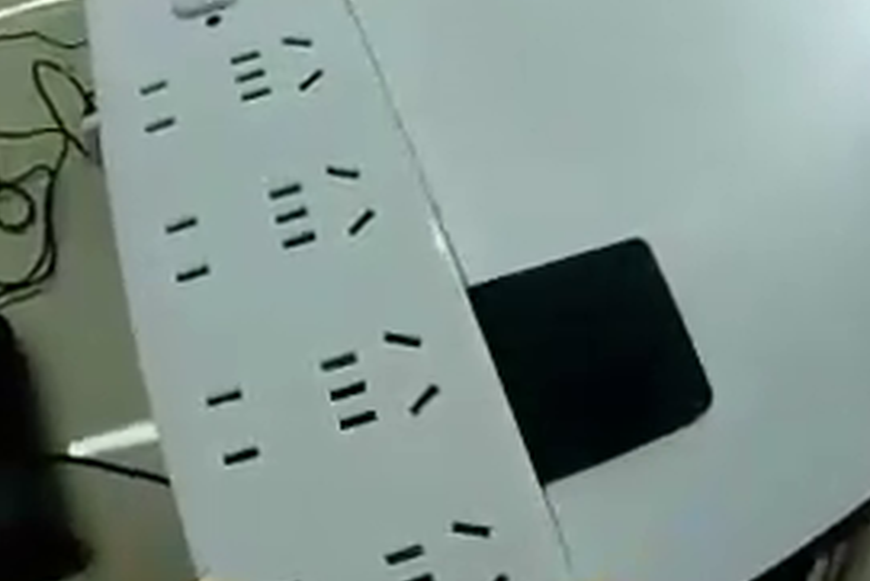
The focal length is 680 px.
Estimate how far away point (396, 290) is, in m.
0.145
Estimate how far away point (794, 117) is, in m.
0.200
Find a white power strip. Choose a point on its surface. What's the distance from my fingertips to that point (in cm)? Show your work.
Where the fingertips would meet: at (368, 543), depth ≈ 12.4 cm
White power strip: at (351, 473), depth ≈ 13.1 cm
Ahead = object depth - fingertip depth = 13.1 - 12.4 = 0.7 cm
Right of the fingertips ≈ -0.3 cm
Down from the fingertips ≈ -1.2 cm
Straight-line distance = √(ahead² + right² + down²) = √(0.7² + (-0.3)² + (-1.2)²) = 1.4 cm
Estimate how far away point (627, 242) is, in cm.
17.1
